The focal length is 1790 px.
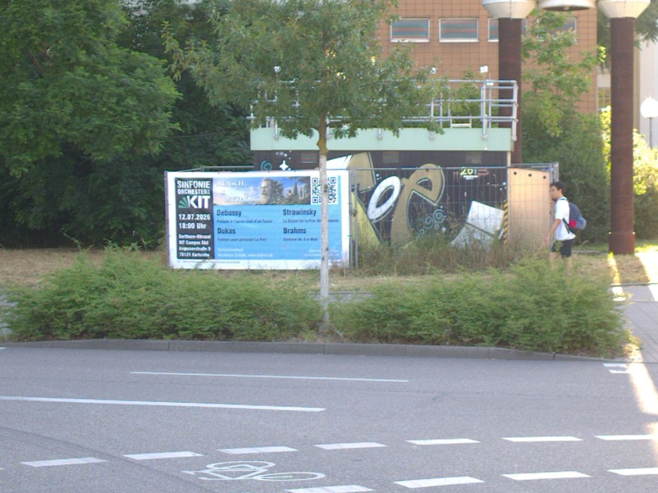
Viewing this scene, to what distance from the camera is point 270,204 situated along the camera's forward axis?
1256 inches

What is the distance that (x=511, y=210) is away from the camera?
32224 mm

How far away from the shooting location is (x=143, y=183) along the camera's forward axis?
130 feet

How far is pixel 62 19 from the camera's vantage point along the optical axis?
33171 mm

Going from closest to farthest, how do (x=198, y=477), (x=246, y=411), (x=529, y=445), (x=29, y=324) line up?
(x=198, y=477) < (x=529, y=445) < (x=246, y=411) < (x=29, y=324)

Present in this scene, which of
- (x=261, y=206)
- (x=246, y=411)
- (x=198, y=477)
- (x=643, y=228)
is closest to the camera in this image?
(x=198, y=477)

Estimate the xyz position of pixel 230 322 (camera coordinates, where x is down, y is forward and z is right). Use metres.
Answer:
(0.94, 22.20, -1.23)

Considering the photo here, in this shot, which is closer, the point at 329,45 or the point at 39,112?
the point at 329,45

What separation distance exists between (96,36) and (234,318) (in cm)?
1286

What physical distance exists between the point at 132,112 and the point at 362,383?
685 inches

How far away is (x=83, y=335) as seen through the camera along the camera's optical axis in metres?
22.9

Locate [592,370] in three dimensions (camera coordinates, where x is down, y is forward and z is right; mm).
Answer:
(1330, 19425, 2864)

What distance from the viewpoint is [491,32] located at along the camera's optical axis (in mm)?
59634

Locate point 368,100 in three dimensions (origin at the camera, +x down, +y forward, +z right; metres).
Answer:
(-1.73, 21.33, 0.48)

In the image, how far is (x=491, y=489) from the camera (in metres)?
10.6

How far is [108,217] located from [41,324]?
17413 millimetres

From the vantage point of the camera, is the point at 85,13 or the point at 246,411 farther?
the point at 85,13

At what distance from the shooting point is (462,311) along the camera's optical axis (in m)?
21.4

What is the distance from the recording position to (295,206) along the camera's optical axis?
31.8m

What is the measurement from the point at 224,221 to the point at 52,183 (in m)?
10.3

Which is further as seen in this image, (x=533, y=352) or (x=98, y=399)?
(x=533, y=352)

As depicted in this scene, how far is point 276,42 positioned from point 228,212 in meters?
11.0

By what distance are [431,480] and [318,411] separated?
3886mm
